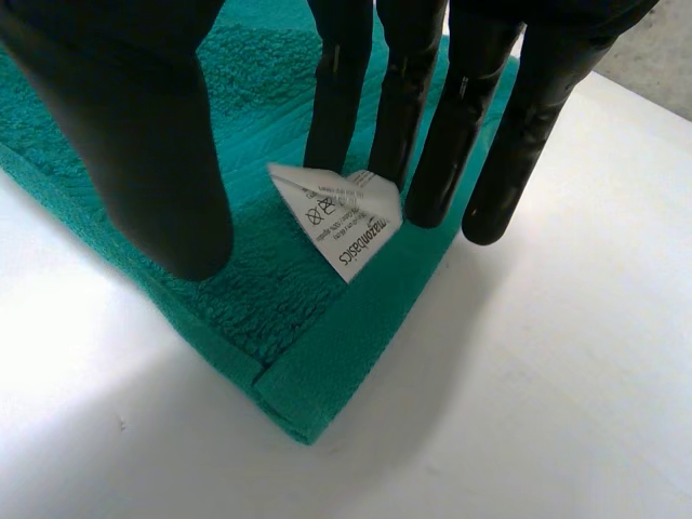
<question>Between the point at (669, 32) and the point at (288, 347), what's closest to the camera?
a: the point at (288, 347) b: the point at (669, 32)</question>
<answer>a: the point at (288, 347)</answer>
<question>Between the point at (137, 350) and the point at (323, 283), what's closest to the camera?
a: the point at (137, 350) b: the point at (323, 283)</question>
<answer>a: the point at (137, 350)</answer>
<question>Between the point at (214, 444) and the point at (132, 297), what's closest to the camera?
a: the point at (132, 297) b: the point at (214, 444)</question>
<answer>b: the point at (214, 444)</answer>
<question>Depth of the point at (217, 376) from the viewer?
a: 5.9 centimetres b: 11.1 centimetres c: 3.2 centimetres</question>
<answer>b: 11.1 centimetres</answer>
